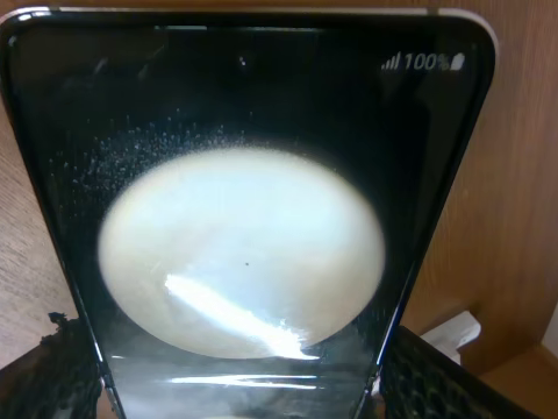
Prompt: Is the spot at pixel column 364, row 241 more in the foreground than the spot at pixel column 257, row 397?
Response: yes

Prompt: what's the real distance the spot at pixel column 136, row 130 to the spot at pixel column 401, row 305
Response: roughly 6.5 centimetres

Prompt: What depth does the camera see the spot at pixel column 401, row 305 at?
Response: roughly 8.4 centimetres

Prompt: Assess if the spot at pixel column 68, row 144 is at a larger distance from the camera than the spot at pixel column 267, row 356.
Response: no

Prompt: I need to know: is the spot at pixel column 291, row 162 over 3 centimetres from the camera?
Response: yes

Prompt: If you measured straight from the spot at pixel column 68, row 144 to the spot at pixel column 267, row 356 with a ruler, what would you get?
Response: roughly 6.3 centimetres

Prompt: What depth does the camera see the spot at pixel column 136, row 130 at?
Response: roughly 6.1 centimetres

